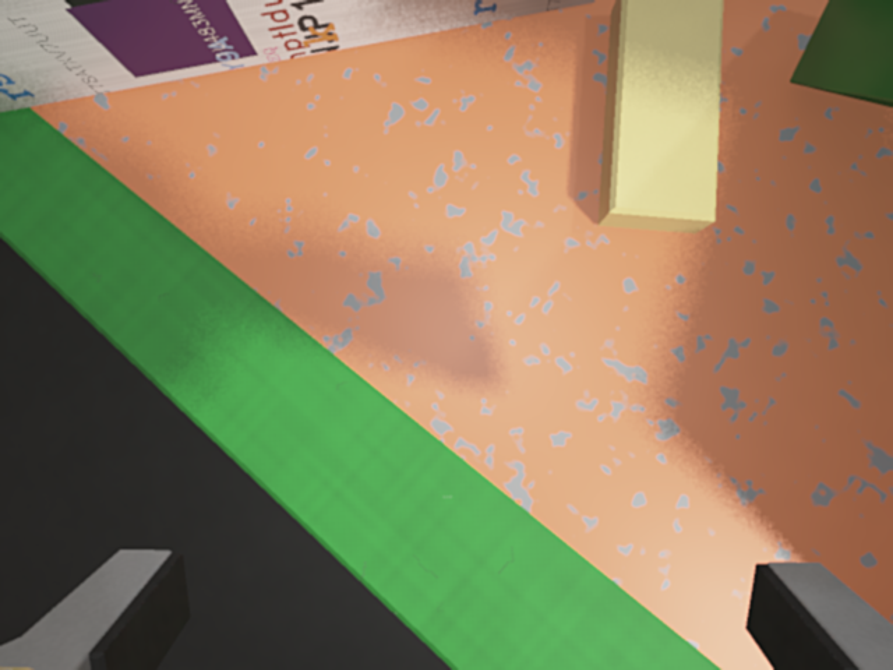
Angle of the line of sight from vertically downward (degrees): 6
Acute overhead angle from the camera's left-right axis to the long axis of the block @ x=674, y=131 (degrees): 85
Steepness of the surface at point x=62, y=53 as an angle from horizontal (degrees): 90
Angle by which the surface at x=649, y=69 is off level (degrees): 0
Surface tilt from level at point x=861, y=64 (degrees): 90
